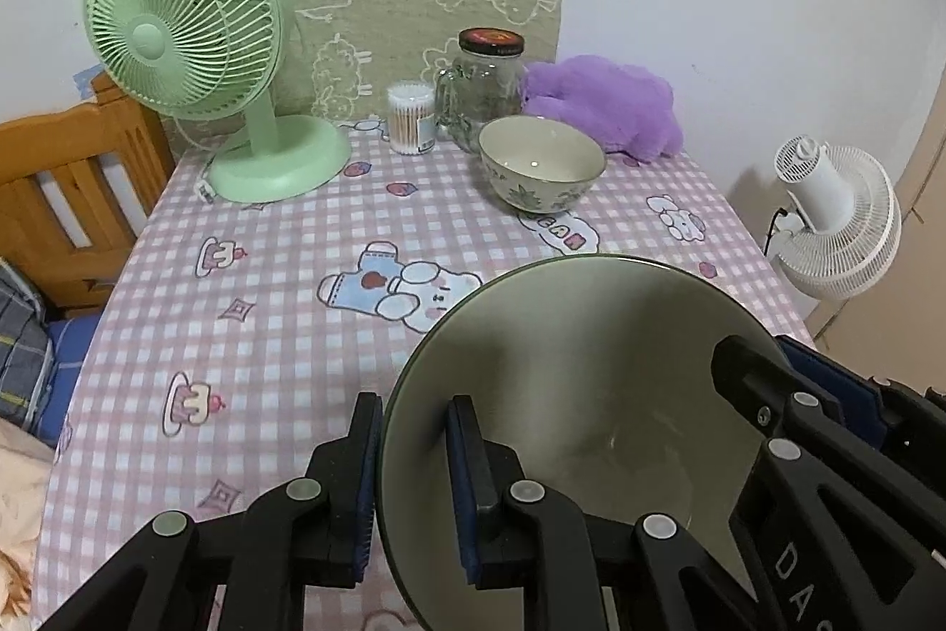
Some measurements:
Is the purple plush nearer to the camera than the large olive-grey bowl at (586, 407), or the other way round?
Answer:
The large olive-grey bowl is closer.
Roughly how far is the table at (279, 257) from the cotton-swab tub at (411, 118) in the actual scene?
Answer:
20.9 cm or so.
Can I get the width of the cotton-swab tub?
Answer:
Probably around 5.3 cm.
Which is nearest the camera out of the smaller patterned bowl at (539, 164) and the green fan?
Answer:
The green fan is closer.
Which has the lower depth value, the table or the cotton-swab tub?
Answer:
The table.
